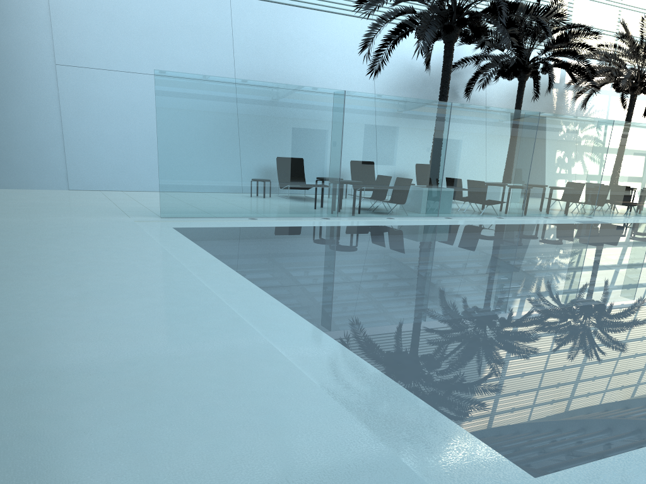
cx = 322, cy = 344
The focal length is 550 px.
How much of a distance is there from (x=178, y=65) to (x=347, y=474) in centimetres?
1671

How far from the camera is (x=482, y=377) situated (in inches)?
157

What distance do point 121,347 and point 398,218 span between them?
10.0 metres

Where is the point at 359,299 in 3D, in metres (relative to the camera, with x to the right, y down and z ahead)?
(0.40, -0.49, 5.90)

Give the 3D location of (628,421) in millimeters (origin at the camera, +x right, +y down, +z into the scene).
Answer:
(1904, 480, 3426)

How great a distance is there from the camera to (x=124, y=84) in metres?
15.6

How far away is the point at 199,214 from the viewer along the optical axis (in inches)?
439

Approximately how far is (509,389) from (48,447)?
2860mm

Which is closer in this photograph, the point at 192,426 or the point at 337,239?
the point at 192,426

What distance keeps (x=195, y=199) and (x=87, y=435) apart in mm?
8954

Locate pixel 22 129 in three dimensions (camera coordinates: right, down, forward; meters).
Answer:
(-7.99, -5.71, 14.62)

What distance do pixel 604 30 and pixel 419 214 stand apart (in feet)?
57.0

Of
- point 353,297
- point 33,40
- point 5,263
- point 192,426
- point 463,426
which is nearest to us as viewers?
point 192,426

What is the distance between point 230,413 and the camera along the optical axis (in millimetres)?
3138

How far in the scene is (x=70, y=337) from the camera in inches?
164

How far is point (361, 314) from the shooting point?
5342mm

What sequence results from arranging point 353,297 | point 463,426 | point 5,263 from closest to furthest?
point 463,426 → point 353,297 → point 5,263

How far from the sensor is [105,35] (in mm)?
15211

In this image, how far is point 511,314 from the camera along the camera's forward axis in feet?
18.5

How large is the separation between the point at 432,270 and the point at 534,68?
1431 centimetres

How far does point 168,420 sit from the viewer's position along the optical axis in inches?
119

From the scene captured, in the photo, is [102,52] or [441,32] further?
[102,52]

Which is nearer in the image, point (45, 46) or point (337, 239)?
point (337, 239)
